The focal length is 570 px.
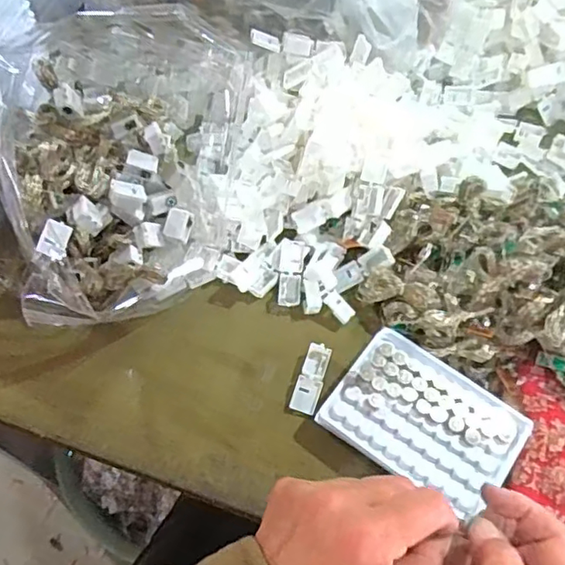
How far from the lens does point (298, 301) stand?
47.8 centimetres

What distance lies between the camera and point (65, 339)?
45.5 cm

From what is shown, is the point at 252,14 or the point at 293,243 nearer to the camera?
the point at 293,243

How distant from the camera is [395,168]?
49.3 cm

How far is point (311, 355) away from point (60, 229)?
212 millimetres

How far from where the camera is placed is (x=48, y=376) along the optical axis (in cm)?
43.5

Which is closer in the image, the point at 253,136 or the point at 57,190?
the point at 57,190

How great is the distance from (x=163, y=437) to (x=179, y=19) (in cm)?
37.4

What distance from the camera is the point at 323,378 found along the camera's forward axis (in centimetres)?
44.7

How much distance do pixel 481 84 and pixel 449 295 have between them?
0.25 m

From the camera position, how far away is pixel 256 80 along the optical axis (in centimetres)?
52.4

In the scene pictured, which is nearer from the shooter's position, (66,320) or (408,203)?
(66,320)

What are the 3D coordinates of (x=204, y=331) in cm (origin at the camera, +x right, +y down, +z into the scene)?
(-6.4, 4.0, 46.4)

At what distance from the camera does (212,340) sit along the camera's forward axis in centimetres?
46.0

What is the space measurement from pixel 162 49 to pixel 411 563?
489 mm

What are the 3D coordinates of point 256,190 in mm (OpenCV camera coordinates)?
(-23, -77, 494)

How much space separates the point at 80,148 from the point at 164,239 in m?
0.10

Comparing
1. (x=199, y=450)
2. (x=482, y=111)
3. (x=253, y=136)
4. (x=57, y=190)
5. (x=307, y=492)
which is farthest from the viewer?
(x=482, y=111)

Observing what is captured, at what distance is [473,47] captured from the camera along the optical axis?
587mm

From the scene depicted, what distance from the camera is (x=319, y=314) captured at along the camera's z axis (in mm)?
476

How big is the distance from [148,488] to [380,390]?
56.6 centimetres

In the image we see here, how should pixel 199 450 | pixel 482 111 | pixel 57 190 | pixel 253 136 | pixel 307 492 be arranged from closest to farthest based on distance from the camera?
1. pixel 307 492
2. pixel 199 450
3. pixel 57 190
4. pixel 253 136
5. pixel 482 111

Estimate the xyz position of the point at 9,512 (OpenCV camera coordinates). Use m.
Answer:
(-0.491, 0.414, 0.986)
